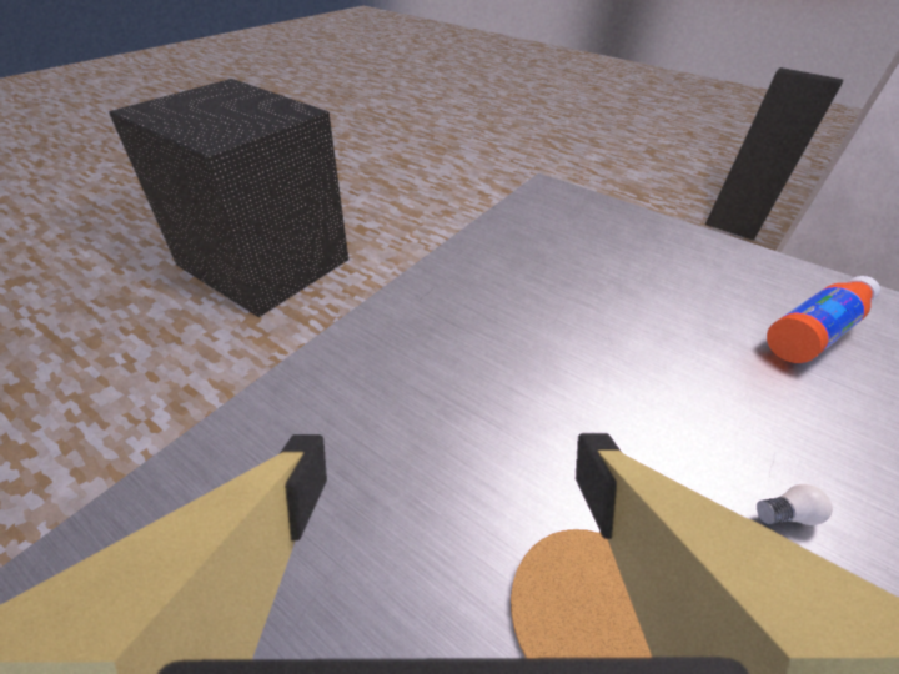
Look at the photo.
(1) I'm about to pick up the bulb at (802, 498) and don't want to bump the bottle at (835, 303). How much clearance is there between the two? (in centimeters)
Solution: 15 centimeters
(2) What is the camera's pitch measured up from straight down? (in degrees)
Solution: 46 degrees
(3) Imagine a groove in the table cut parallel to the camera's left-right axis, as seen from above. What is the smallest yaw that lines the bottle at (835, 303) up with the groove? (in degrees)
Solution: 35 degrees
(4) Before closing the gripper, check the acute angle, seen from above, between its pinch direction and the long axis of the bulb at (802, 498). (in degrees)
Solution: 10 degrees
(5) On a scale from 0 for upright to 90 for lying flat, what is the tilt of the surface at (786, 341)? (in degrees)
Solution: 0 degrees
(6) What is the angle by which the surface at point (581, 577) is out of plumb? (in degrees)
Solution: 90 degrees
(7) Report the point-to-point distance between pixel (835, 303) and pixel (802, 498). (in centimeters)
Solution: 23 centimeters
